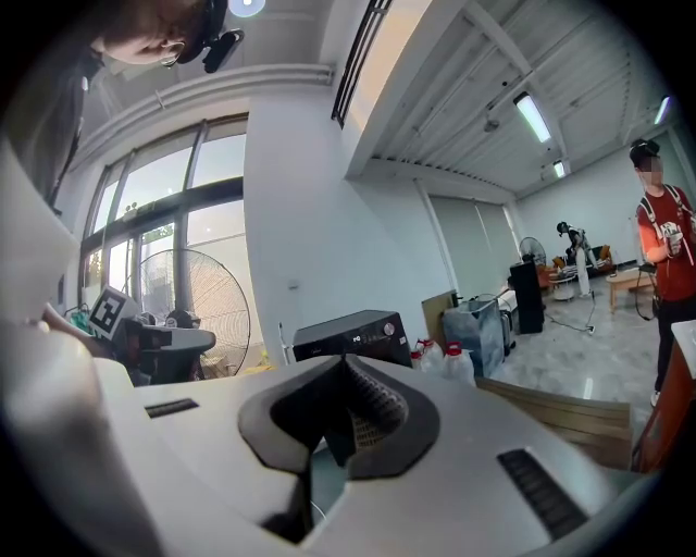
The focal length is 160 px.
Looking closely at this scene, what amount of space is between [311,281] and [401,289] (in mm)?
1003

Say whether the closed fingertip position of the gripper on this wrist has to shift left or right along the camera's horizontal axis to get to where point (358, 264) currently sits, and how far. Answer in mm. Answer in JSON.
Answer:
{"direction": "right", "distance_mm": 123}

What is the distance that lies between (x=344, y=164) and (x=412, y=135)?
95.6 cm

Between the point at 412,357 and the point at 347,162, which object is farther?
the point at 347,162

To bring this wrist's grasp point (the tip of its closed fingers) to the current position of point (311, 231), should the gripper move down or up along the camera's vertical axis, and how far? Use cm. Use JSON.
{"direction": "up", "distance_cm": 49.8}

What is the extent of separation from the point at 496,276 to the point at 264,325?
409.3 cm

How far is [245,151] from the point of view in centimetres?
157.8

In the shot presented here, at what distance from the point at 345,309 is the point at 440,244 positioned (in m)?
1.633

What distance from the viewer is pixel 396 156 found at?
6.412 feet

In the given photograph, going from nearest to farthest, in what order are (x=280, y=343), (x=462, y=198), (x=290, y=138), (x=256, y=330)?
(x=280, y=343)
(x=256, y=330)
(x=290, y=138)
(x=462, y=198)

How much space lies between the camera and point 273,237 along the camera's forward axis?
151.7 centimetres

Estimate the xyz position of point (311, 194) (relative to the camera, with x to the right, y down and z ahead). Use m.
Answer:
(-0.402, -0.901, 1.708)

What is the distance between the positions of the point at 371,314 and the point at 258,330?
1.271 metres

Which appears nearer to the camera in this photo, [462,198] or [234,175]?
[234,175]

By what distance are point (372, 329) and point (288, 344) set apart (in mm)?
942

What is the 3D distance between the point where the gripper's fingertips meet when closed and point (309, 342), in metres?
0.731

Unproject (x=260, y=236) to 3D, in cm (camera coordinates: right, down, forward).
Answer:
(-85.8, -37.2, 148.3)

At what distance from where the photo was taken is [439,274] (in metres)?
2.013

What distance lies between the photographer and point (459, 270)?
2361 mm

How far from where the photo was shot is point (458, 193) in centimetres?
267.4

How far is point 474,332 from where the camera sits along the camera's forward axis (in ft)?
4.580

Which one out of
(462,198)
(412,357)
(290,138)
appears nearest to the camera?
(412,357)

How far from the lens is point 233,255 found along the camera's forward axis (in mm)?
1698

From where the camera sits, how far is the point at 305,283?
152.6cm

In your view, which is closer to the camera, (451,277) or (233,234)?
(233,234)

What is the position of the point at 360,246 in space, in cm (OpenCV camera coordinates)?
(14.3, -30.3, 175.4)

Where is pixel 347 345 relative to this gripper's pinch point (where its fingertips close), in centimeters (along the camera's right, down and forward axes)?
(0.8, 30.4, 67.3)
